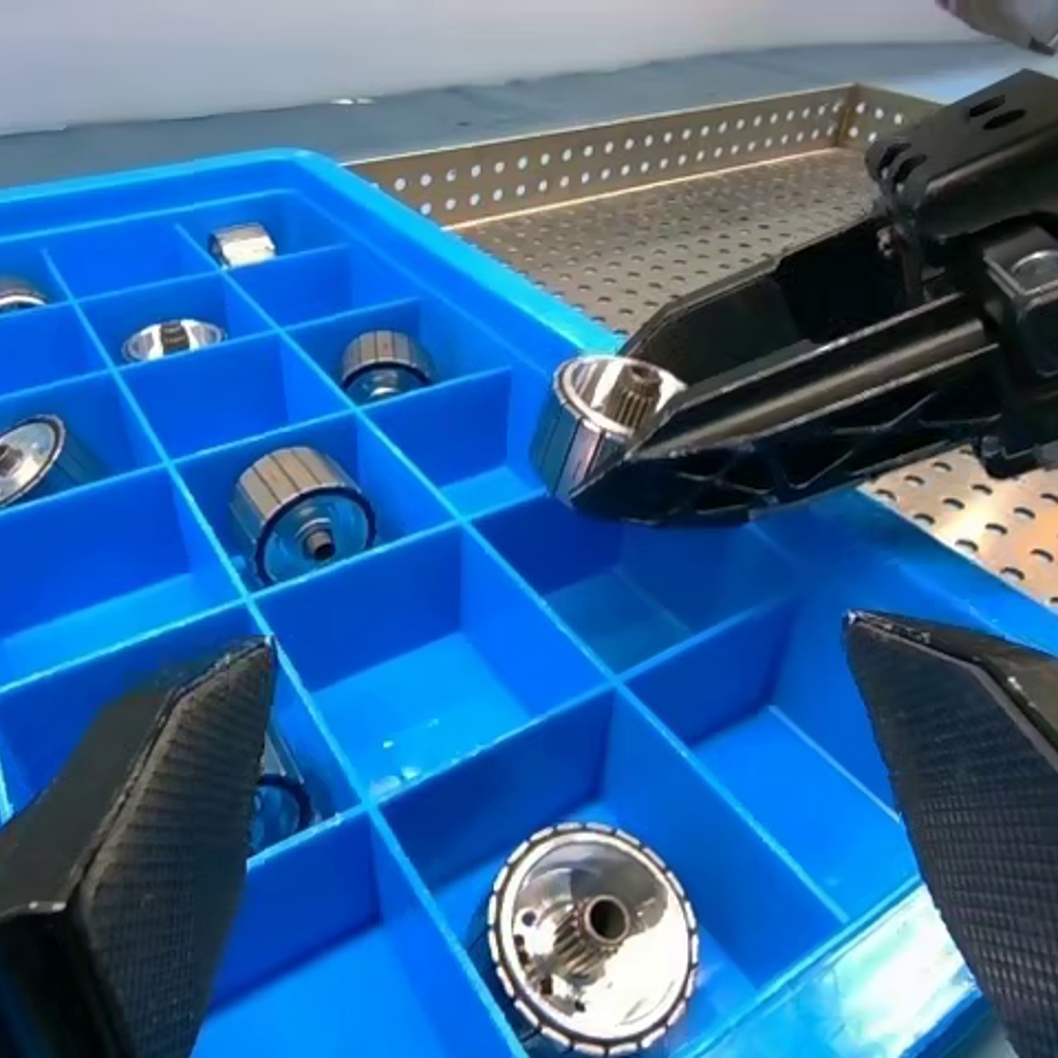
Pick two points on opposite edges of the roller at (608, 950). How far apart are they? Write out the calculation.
Actual span ~ 3.5 cm
Endpoints: (502, 869), (682, 1008)
Span in pixels = sqrt((682 - 502)**2 + (1008 - 869)**2) = 227 px
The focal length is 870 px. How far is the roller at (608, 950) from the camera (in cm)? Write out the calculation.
Distance = focal length * actual span / span in pixels = 870 * 3.5 / 227 = 13.4 cm
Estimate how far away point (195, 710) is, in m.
0.081
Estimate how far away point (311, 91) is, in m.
0.621
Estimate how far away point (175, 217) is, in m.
0.326
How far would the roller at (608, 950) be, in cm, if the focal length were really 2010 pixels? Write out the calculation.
Distance = focal length * actual span / span in pixels = 2010 * 3.5 / 227 = 31.0 cm
